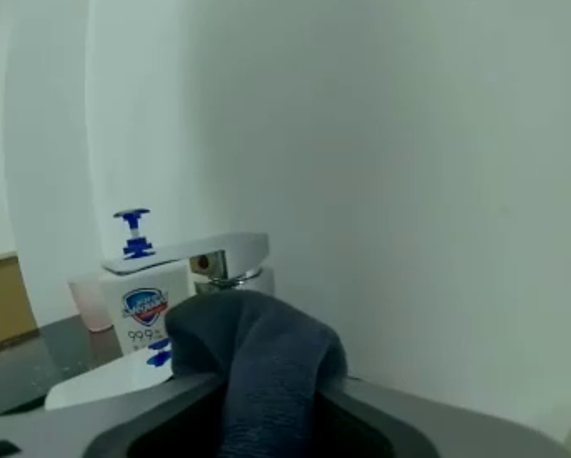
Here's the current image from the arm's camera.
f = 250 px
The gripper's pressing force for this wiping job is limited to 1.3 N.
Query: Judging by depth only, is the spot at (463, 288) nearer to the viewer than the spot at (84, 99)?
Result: Yes.
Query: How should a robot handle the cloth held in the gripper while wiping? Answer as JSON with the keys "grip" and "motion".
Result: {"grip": "firm enough that the cloth does not slip out", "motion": "slow, gentle wiping strokes"}
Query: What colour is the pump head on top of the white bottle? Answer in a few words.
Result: Dark blue
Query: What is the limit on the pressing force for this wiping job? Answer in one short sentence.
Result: The pressing force is limited to 1.3 N.
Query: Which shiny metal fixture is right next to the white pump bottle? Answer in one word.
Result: Faucet
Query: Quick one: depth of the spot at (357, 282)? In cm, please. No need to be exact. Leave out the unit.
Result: 19
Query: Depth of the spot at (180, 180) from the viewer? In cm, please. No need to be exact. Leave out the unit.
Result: 30
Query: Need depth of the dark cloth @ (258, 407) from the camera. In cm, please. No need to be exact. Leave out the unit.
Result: 7
